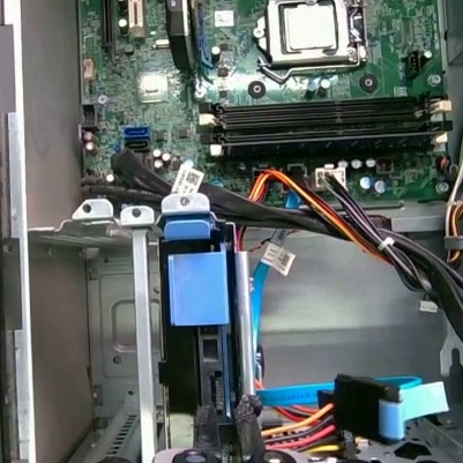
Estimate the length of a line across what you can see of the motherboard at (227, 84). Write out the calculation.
True span ≈ 24.4 cm
Opposite edges: (82, 84), (445, 84)
Span in the image = 445 - 82 = 363 px
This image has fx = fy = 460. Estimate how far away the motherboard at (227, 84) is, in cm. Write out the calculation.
Distance from the camera = focal length * true span / span in the image = 460 * 24.4 / 363 = 30.9 cm
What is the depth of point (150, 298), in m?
0.170
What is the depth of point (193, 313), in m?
0.165
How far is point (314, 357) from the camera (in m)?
0.317
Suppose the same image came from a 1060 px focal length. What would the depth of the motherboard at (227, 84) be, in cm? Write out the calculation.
Distance from the camera = focal length * true span / span in the image = 1060 * 24.4 / 363 = 71.3 cm
